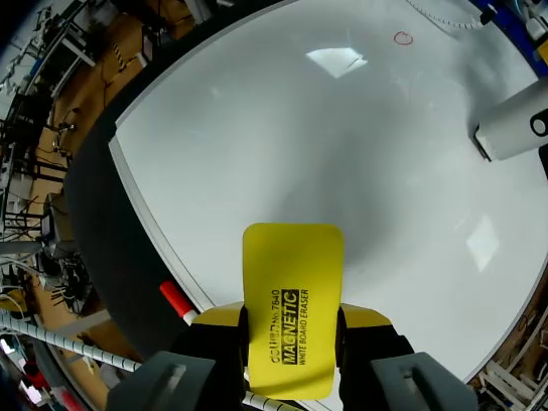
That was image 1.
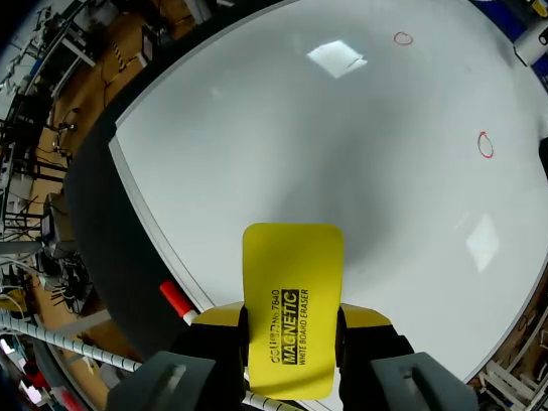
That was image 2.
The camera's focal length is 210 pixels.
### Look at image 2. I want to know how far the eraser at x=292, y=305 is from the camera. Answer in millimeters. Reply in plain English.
The eraser at x=292, y=305 sits about 88 mm away.

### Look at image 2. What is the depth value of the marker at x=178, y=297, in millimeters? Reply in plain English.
The depth is 176 mm.

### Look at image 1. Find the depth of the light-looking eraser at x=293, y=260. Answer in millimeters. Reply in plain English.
That's 92 mm.

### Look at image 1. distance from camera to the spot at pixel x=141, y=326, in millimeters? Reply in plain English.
The camera is 185 mm from the spot at pixel x=141, y=326.

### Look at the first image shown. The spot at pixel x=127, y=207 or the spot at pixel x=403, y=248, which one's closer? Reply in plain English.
The spot at pixel x=403, y=248 is closer to the camera.

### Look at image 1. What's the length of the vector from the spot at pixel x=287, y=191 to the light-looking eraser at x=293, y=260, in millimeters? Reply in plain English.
Somewhere around 88 mm.

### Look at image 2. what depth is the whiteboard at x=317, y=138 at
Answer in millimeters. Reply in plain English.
The camera is 173 mm from the whiteboard at x=317, y=138.

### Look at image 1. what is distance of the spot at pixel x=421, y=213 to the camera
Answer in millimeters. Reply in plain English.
Roughly 155 mm from the viewpoint.

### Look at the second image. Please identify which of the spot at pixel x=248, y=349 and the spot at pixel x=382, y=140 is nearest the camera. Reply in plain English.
The spot at pixel x=248, y=349, it seems.

